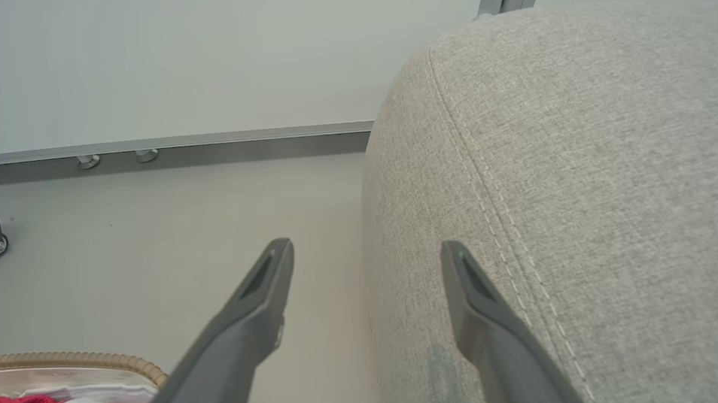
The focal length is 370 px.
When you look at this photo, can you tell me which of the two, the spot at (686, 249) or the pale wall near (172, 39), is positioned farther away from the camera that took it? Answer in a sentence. It would be the pale wall near (172, 39).
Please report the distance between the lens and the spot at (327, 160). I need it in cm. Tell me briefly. 66.8 cm from the camera.
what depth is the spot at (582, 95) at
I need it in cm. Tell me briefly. Approximately 17.2 cm.
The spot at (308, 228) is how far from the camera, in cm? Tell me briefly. Depth: 56.1 cm.
